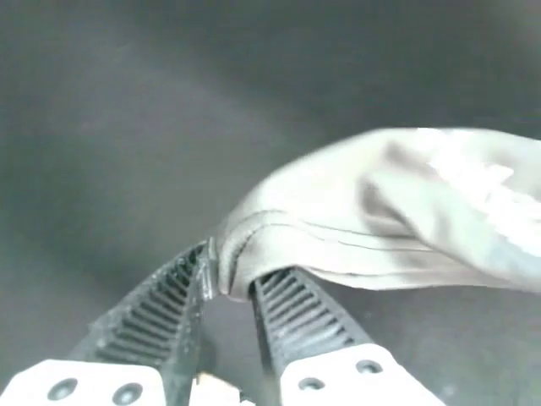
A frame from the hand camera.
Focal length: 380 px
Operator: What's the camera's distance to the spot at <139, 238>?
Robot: Roughly 313mm
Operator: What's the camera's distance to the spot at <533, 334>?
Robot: Roughly 278mm
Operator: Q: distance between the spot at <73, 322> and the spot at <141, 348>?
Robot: Roughly 277mm
